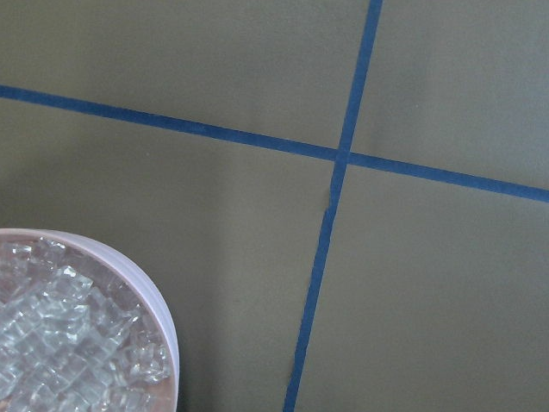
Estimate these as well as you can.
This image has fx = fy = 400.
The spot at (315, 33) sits 12 inches from the camera.
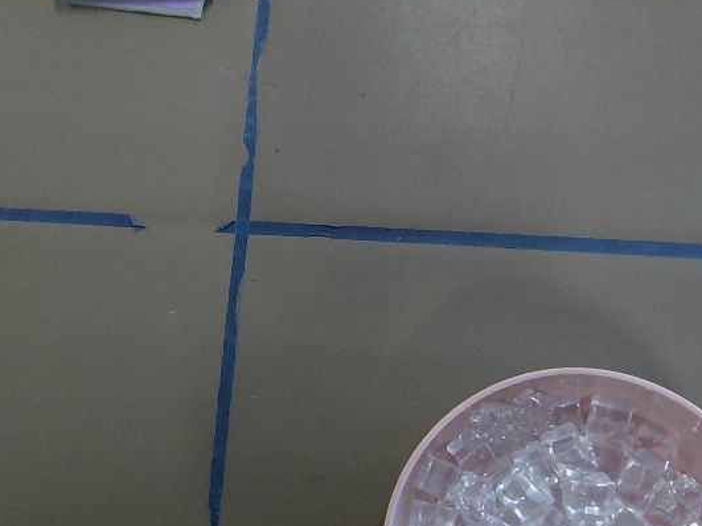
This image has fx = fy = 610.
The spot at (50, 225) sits 18 inches from the camera.
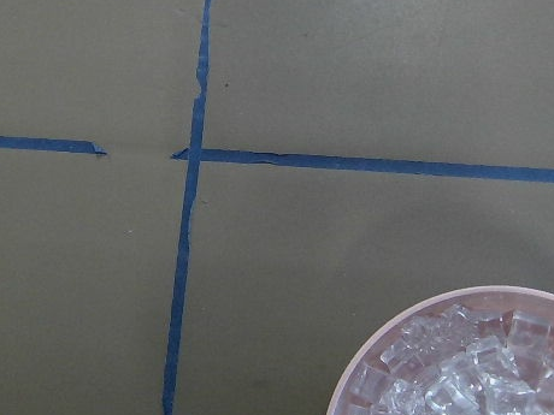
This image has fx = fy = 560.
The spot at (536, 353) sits 14 inches from the camera.
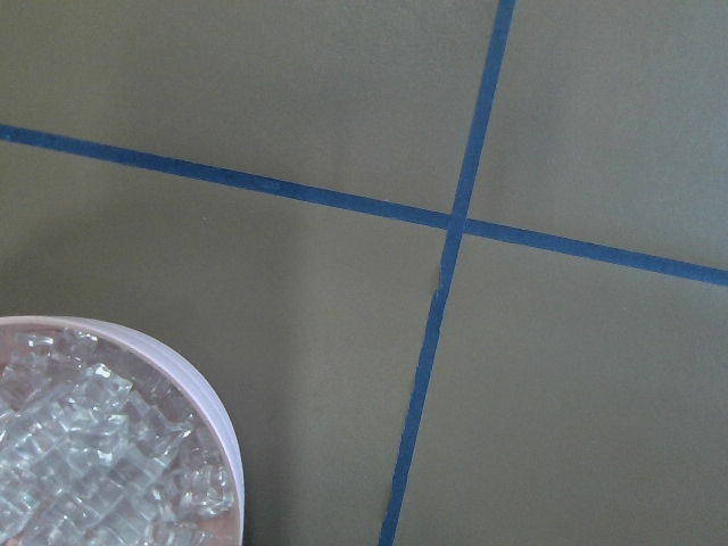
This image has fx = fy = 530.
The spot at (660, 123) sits 13 inches from the camera.
